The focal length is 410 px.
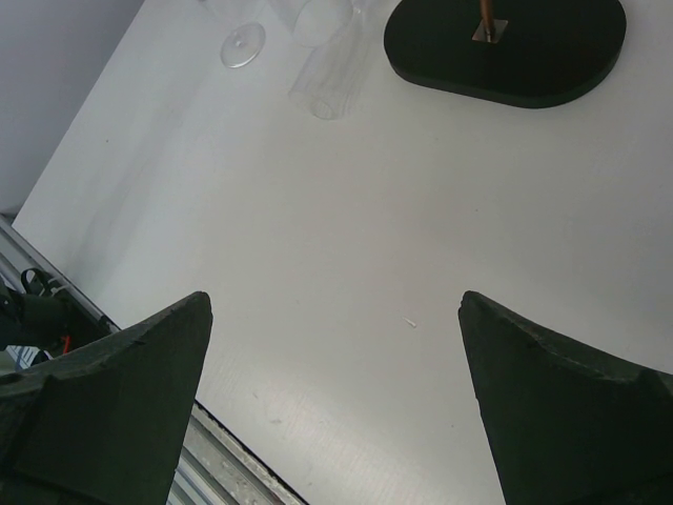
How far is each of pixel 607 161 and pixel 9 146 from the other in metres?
0.834

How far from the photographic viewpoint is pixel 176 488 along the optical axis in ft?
1.331

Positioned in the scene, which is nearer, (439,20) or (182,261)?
(439,20)

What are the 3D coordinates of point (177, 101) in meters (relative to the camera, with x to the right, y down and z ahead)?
(-0.227, -0.210, 0.569)

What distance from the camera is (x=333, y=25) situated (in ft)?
1.603

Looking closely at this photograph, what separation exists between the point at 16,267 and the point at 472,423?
0.672 meters

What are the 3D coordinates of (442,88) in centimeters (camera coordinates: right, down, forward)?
(10.1, -16.2, 40.4)

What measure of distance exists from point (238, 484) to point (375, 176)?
0.321 m

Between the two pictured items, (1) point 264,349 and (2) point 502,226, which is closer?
(2) point 502,226

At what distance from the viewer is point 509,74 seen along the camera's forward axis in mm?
365

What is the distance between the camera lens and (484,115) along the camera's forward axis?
15.01 inches

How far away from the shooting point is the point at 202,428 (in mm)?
412

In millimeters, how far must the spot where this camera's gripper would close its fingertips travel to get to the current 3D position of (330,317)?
243

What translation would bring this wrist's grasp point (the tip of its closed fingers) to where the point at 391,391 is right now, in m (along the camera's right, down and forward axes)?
(0.046, 0.101, 0.197)

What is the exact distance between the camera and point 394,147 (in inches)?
16.15

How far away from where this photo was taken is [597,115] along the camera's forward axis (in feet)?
1.117

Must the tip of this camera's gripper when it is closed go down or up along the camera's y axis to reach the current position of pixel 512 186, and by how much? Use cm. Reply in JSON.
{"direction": "up", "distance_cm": 7.3}

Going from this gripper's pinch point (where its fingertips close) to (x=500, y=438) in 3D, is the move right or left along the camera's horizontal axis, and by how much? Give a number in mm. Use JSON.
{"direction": "right", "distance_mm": 46}

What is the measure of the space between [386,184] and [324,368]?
0.185m

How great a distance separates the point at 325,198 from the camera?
0.426m

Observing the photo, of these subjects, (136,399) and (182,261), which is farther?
(182,261)

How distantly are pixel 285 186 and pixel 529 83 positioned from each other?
10.09 inches

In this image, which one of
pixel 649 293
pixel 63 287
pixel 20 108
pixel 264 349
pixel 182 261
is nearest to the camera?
pixel 649 293

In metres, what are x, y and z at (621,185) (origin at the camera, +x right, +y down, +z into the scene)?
(0.221, -0.052, 0.319)

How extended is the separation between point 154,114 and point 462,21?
0.428 meters

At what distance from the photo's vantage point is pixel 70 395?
72 mm

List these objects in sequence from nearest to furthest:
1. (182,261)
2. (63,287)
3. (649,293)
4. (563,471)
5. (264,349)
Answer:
(563,471) < (649,293) < (264,349) < (182,261) < (63,287)
